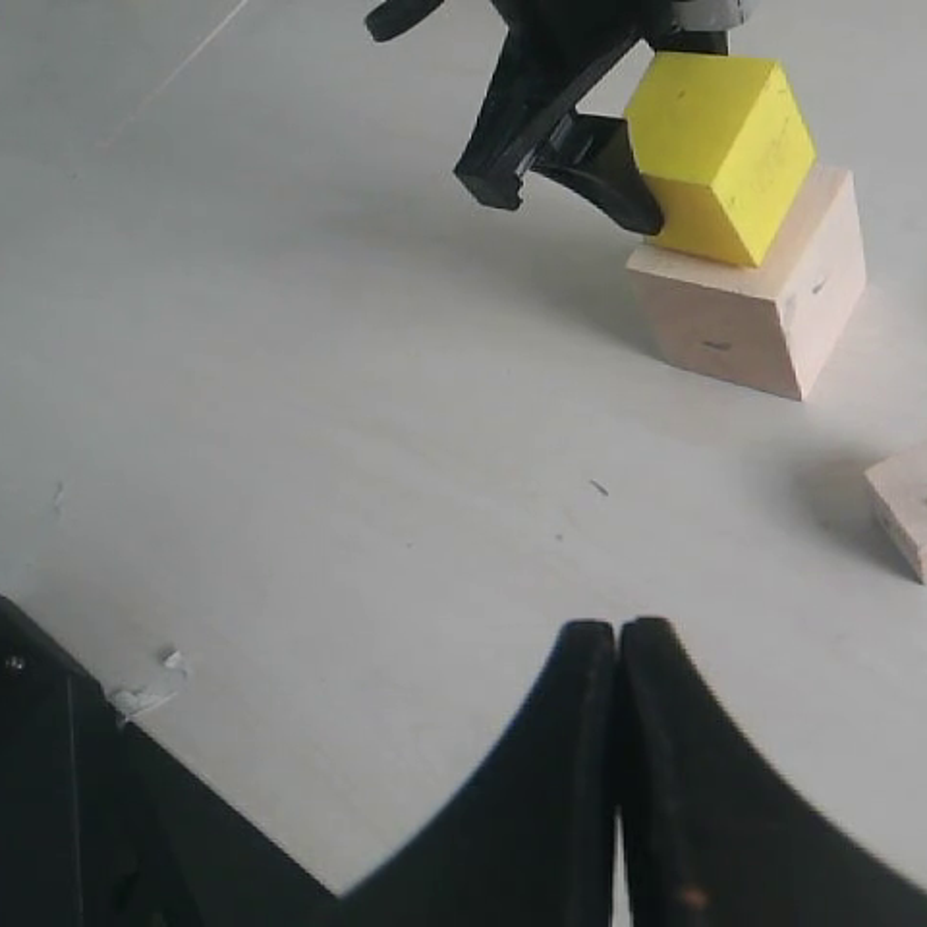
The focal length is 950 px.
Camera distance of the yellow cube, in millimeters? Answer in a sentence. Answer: Its depth is about 382 mm.
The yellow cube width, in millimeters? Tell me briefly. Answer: 78 mm or so.
